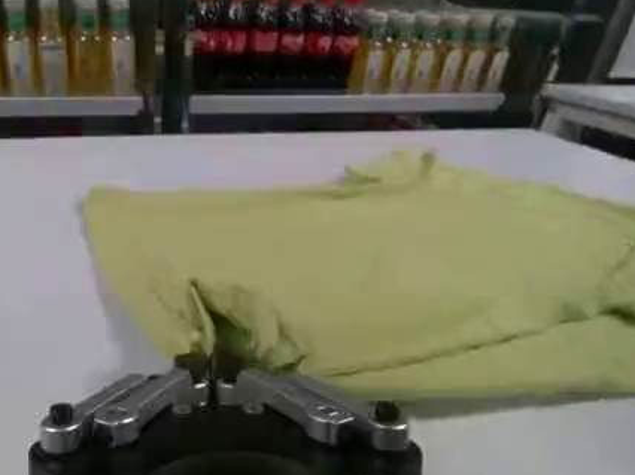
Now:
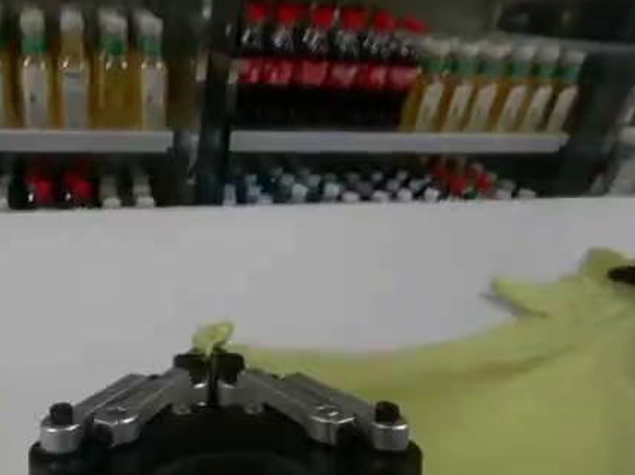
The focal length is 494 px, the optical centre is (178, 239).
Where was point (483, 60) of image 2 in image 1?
[421, 27]
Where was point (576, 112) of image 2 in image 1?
[510, 74]
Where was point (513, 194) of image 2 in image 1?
hidden
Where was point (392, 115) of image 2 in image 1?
[340, 78]
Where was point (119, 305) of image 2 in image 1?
[64, 188]
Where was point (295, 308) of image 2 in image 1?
[191, 191]
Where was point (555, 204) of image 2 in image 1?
[437, 136]
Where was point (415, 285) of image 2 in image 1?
[288, 180]
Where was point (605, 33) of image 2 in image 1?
[532, 1]
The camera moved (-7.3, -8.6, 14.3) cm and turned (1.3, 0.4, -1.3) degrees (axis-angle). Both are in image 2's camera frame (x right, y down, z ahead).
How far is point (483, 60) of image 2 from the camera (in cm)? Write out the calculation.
In image 1: (421, 27)
Lens distortion: small
Without the rotation = (421, 27) rotated by (-1.3, -0.4, 1.3) degrees = (419, 46)
Shift in x = 419 - 483 = -64 px
Pixels from centre = 419 - 178 = 241 px
Depth = (focal length * move right - pixels from centre * move ahead) / shift = (494 * (-7.3) - 241 * 14.3) / (-64) = (-3606.2 - 3446.3) / (-64) = -7052.5 / (-64) = 110.2 cm
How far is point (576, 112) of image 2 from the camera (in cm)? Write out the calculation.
In image 1: (510, 74)
Lens distortion: small
Without the rotation = (510, 74) rotated by (-1.3, -0.4, 1.3) degrees = (506, 95)
Shift in x = 506 - 576 = -70 px
Pixels from centre = 506 - 178 = 328 px
Depth = (focal length * move right - pixels from centre * move ahead) / shift = (494 * (-7.3) - 328 * 14.3) / (-70) = (-3606.2 - 4690.4) / (-70) = -8296.6 / (-70) = 118.5 cm
